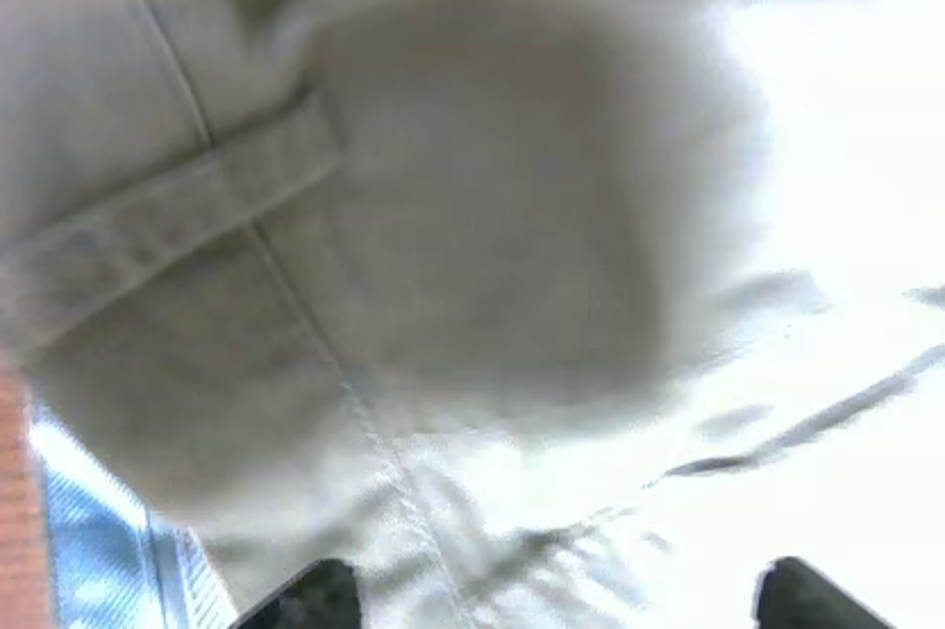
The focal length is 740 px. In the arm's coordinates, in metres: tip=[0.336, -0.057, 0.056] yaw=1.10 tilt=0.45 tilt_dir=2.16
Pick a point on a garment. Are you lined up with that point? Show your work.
Garment: at (559, 262)
Going straight down, the gripper lands at: (493, 483)
Gap right in the image ≈ 0.012 m
Gap up in the image ≈ 0.045 m
Image right, in the arm's axes = (cos(yaw), sin(yaw)) = (cos(1.10), sin(1.10)) = (0.454, 0.891)
Image up, in the arm's axes = (-sin(yaw), cos(yaw)) = (-0.891, 0.454)
Move = gap right × image right + gap up × image up = 0.012 × (0.454, 0.891) + 0.045 × (-0.891, 0.454) = (-0.035, 0.031) m
Goal = tip + move = (0.336, -0.057) + (-0.035, 0.031) = (0.301, -0.026) m
Length of the move = √((-0.035)² + 0.031²) = 0.047 m
Lined up (within 0.02 m)? 0.047 ≥ 0.02, so no
